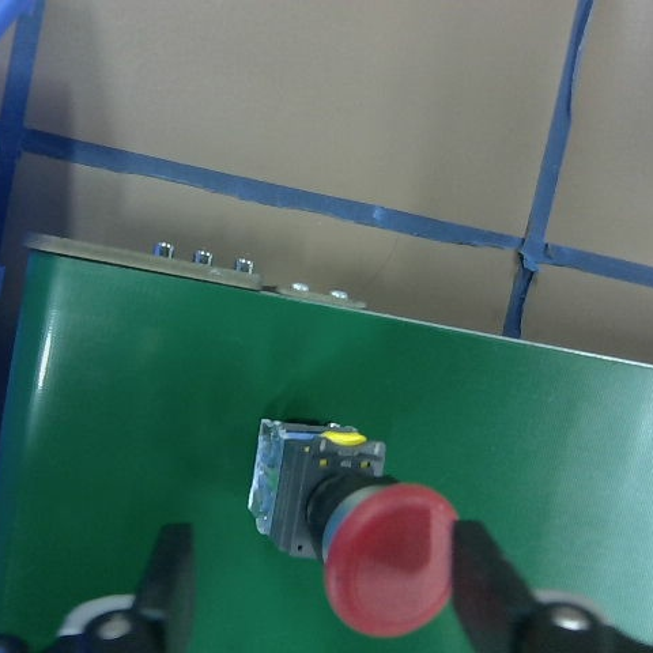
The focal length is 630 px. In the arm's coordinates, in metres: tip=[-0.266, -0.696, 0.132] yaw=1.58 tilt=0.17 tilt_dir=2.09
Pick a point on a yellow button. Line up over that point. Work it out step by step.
Yellow button: pixel (340, 438)
Spot straight below the gripper: (305, 529)
Offset right in the picture ≈ 0.014 m
Offset up in the picture ≈ 0.023 m
Picture right, in the arm's axes = (cos(yaw), sin(yaw)) = (cos(1.58), sin(1.58)) = (-0.009, 1.000)
Picture up, in the arm's axes = (-sin(yaw), cos(yaw)) = (-1.000, -0.009)
Move = offset right * picture right + offset up * picture up = 0.014 * (-0.009, 1.000) + 0.023 * (-1.000, -0.009) = (-0.023, 0.014) m
Target = tip + move = (-0.266, -0.696) + (-0.023, 0.014) = (-0.289, -0.682) m
Distance to move = sqrt((-0.023)^2 + 0.014^2) = 0.027 m
Lined up already (within 0.02 m)? 0.027 >= 0.02, so no
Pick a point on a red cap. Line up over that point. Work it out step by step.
Red cap: pixel (389, 557)
Spot straight below the gripper: (305, 529)
Offset right in the picture ≈ 0.019 m
Offset up in the picture ≈ -0.002 m
Picture right, in the arm's axes = (cos(yaw), sin(yaw)) = (cos(1.58), sin(1.58)) = (-0.009, 1.000)
Picture up, in the arm's axes = (-sin(yaw), cos(yaw)) = (-1.000, -0.009)
Move = offset right * picture right + offset up * picture up = 0.019 * (-0.009, 1.000) + (-0.002) * (-1.000, -0.009) = (0.002, 0.019) m
Target = tip + move = (-0.266, -0.696) + (0.002, 0.019) = (-0.264, -0.677) m
Distance to move = sqrt(0.002^2 + 0.019^2) = 0.019 m
Lined up already (within 0.02 m)? 0.019 < 0.02, so yes
